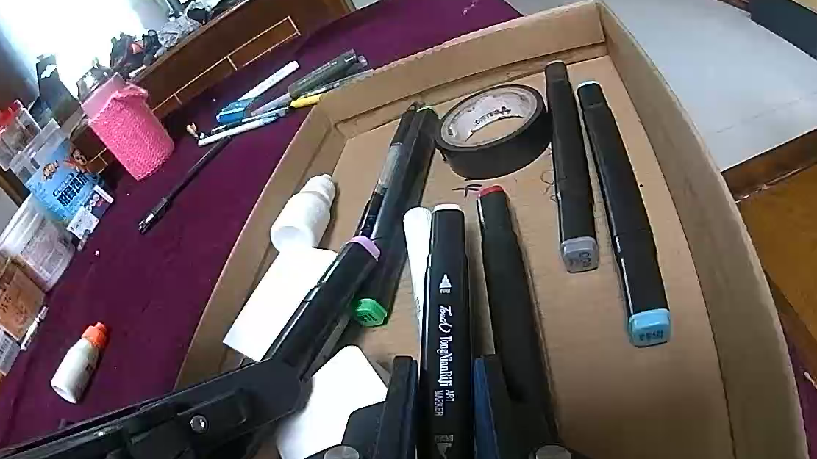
Q1. Would a finger opening of 10 centimetres be wide enough for the tape roll? True or false?
A1. true

Q2. Depth from the camera, the tape roll as reference: is the cardboard tray at (706,408) farther or closer?
A2. closer

Q3. When the white glue bottle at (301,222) is moved to the pink knitted holder at (126,123), is the motion up or down in the image?
A3. up

Q4. What displacement of the tape roll at (473,156), in camera-frame left/right, up/down and forward/back, would make it coincide with the pink knitted holder at (126,123)? Report lengths in centimetres.
A4. left 41.5, up 12.5, forward 25.5

Q5. Toward which side of the frame must the tape roll be moved to get to the white glue bottle? Say left or right.
A5. left

Q6. Reply with right or left: which side of the cardboard tray at (706,408) is the white glue bottle on in the image?
A6. left

Q7. In the frame, which way do you look from the tape roll to find the cardboard tray at (706,408): down or up?
A7. down

